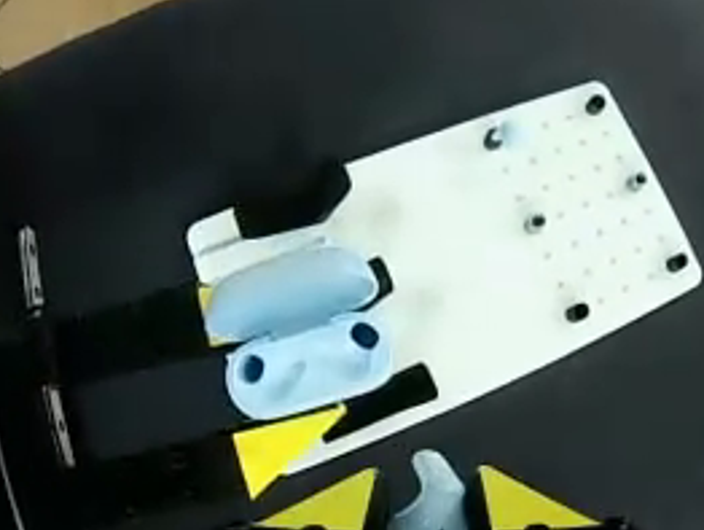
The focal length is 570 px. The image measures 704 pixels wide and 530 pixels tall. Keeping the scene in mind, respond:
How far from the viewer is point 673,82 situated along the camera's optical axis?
0.366 meters

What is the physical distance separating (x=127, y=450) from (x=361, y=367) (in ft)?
0.757

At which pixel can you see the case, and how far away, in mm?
(294, 348), 160 mm

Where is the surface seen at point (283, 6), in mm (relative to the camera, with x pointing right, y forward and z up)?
(-56, 387, 188)

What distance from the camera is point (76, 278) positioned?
34.5cm

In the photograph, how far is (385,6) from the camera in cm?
38.5

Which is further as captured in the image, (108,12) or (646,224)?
(108,12)

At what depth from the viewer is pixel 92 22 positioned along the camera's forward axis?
4.203ft

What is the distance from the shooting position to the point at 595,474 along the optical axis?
0.306m

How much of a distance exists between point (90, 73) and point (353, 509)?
0.396m

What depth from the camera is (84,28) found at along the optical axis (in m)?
1.279

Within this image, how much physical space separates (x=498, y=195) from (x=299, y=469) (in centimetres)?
20.2

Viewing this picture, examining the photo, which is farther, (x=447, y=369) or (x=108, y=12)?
(x=108, y=12)

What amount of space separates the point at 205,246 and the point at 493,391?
19.1cm

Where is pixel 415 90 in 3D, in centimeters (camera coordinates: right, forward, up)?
(4.0, 36.8, 11.7)

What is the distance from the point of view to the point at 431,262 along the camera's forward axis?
33.2 cm

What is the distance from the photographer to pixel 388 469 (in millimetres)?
311

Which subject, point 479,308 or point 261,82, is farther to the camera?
point 261,82

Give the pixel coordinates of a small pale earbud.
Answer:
(423, 520)
